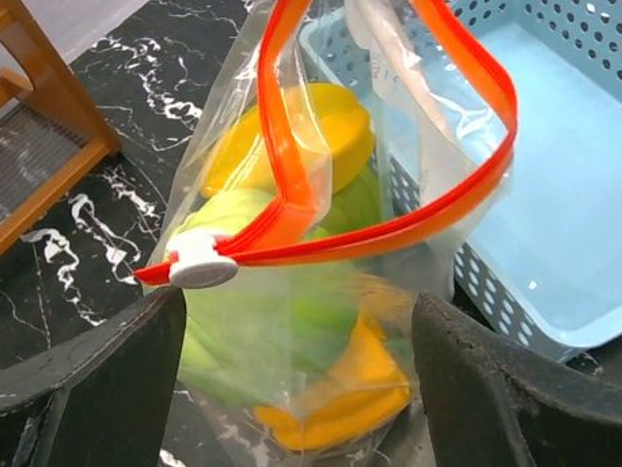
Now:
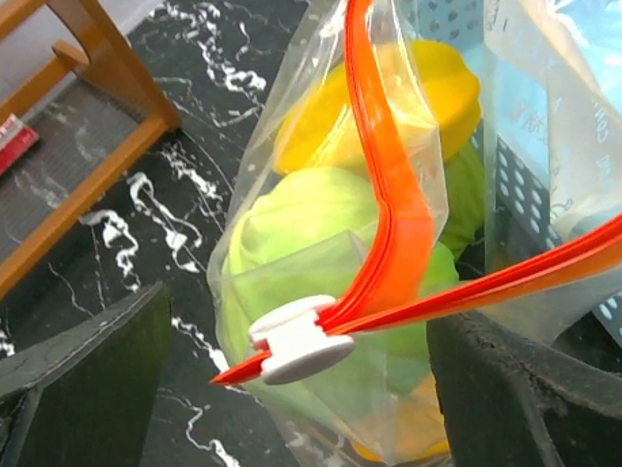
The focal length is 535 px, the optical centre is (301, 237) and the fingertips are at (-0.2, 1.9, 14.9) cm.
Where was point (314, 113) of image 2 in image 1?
[233, 142]
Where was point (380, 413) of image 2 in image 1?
[291, 388]
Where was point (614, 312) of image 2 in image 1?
[493, 308]
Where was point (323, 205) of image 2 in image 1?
[244, 219]
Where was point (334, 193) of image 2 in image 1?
[254, 209]
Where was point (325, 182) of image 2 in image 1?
[245, 201]
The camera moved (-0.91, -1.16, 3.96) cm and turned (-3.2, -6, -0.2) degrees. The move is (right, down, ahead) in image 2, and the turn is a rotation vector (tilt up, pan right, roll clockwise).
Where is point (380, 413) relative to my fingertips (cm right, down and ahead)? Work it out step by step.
In image 1: (291, 388)
Lens distortion: small
Without the rotation = (291, 388) rotated by (3.2, 6, 0.2) degrees = (346, 357)
Disparity in y = 357 − 413 = -56 px
Pixels from centre = 357 − 237 = 120 px
Depth = (focal length × move down − pixels from centre × move ahead) ÷ disparity = (535 × (-1.16) − 120 × 3.96) ÷ (-56) = (-620.6 − 475.2) ÷ (-56) = -1095.8 ÷ (-56) = 19.6 cm
Right of the camera = (x − centre x) × depth ÷ focal length = (380 − 301) × 19.6 ÷ 535 = 2.9 cm
Down from the camera = (y − centre y) × depth ÷ focal length = (413 − 237) × 19.6 ÷ 535 = 6.4 cm
Offset = (right, down, depth) − fingertips = (2.9, 6.4, 19.6) − (-0.2, 1.9, 14.9) = (3.1, 4.5, 4.7) cm
Between the fingers? no
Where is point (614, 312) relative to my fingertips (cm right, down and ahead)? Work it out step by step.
In image 1: (493, 308)
Lens distortion: small
Without the rotation = (493, 308) rotated by (3.2, 6, 0.2) degrees = (557, 281)
Disparity in x = 557 − 614 = -57 px
Pixels from centre = 557 − 301 = 256 px
Depth = (focal length × move right − pixels from centre × move ahead) ÷ disparity = (535 × (-0.91) − 256 × 3.96) ÷ (-57) = (-486.85 − 1013.76) ÷ (-57) = -1500.61 ÷ (-57) = 26.3 cm
Right of the camera ≈ 15.6 cm
Down from the camera ≈ 3.8 cm
Offset = (right, down, depth) − fingertips = (15.6, 3.8, 26.3) − (-0.2, 1.9, 14.9) = (15.8, 1.9, 11.4) cm
Between the fingers? no
